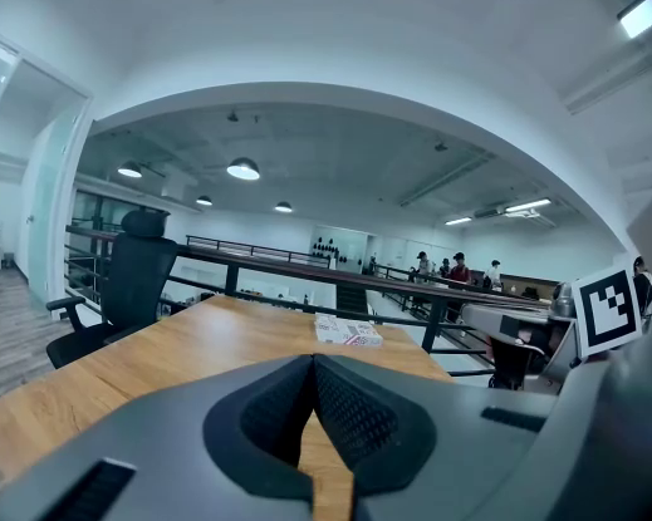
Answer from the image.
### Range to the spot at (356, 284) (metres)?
1.101 m or so.

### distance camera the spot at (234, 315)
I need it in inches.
Around 29.2 in.

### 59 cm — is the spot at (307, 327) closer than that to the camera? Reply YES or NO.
NO

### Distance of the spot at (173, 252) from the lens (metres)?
Close to 0.879 m.

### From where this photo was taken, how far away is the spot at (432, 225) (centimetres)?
It's roughly 626.5 cm from the lens.

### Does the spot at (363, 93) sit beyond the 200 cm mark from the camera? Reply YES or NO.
NO

